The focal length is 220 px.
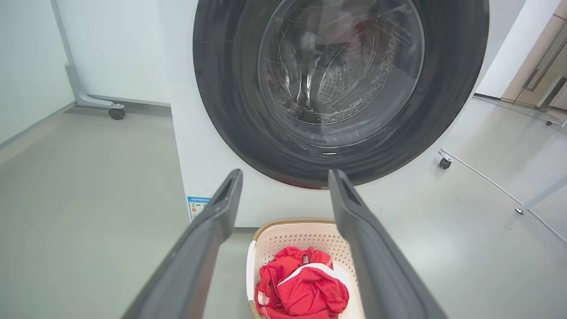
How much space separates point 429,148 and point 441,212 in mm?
616

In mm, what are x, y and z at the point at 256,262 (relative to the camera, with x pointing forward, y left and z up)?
(470, 60, -201)

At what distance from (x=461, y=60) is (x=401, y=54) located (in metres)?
0.098

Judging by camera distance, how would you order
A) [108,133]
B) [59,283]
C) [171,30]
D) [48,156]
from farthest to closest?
[108,133], [48,156], [59,283], [171,30]

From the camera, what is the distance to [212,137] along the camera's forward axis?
447 millimetres

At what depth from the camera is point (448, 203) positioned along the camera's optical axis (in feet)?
3.272

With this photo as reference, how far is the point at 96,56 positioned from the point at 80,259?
93.7 cm

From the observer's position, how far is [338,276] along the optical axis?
1.875 ft

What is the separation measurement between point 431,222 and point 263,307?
781 mm

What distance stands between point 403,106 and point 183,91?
0.434 meters

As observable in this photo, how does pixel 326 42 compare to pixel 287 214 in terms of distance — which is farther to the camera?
pixel 287 214

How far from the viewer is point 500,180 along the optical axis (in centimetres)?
125.5

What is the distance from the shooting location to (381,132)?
1.536 ft

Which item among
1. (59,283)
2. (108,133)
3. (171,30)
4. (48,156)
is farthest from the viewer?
(108,133)

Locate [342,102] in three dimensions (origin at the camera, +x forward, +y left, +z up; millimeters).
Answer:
(460, -125, 143)

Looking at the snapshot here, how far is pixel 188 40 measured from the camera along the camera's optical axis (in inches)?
13.69

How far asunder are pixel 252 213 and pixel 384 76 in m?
0.442

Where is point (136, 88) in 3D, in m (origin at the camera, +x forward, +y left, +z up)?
(1.050, 0.733, 0.405)

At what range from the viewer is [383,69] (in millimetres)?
421

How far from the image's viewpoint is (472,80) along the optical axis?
1.232 ft

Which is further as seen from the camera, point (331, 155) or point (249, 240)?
point (249, 240)

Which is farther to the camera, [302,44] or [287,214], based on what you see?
[287,214]

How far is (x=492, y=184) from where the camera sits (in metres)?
1.234
